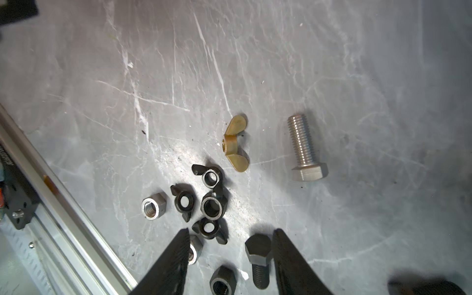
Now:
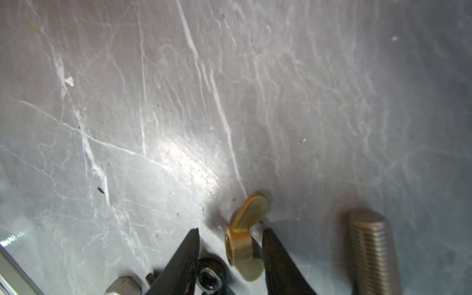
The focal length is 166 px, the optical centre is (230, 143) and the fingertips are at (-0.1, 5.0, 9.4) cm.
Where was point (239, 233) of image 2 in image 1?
[229, 135]
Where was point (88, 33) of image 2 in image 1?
[144, 37]
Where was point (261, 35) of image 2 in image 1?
[238, 29]
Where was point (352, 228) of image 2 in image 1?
[289, 124]
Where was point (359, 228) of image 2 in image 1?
[291, 121]
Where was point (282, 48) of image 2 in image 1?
[248, 34]
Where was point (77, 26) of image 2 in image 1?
[138, 33]
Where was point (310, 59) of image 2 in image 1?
[262, 38]
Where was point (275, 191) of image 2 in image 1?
[249, 115]
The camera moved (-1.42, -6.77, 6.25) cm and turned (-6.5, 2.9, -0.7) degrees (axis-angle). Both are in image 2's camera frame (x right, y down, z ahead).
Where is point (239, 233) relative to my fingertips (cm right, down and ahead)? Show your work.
In image 1: (229, 135)
Lens distortion: small
Corrected for the turn = (229, 135) rotated by (6.5, -2.9, 0.7) degrees = (221, 116)
Shift in y = 116 - 233 = -117 px
Pixels from centre = 116 - 143 = -27 px
Depth = (focal length * move down - pixels from centre * move ahead) / shift = (166 * (-6.77) - (-27) * 6.25) / (-117) = (-1123.82 - (-168.75)) / (-117) = -955.07 / (-117) = 8.2 cm
Right of the camera: about 0.4 cm
Down from the camera: about 4.2 cm
From the fingertips = (right, down, depth) - fingertips = (0.4, 4.2, 8.2) - (-0.1, 5.0, 9.4) = (0.5, -0.8, -1.2) cm
Is that point where the fingertips would close? maybe
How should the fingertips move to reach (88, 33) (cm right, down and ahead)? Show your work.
In image 1: (144, 37)
Lens distortion: small
Corrected for the turn = (144, 37) rotated by (6.5, -2.9, 0.7) degrees = (126, 3)
Shift in x = 126 - 88 = 38 px
Pixels from centre = 126 - 230 = -104 px
Depth = (focal length * move right - pixels from centre * move ahead) / shift = (166 * (-1.42) - (-104) * 6.25) / 38 = (-235.72 - (-650)) / 38 = 414.28 / 38 = 10.9 cm
Right of the camera: about -9.4 cm
Down from the camera: about -6.8 cm
From the fingertips = (right, down, depth) - fingertips = (-9.4, -6.8, 10.9) - (-0.1, 5.0, 9.4) = (-9.3, -11.8, 1.5) cm
Is that point where the fingertips would close? no
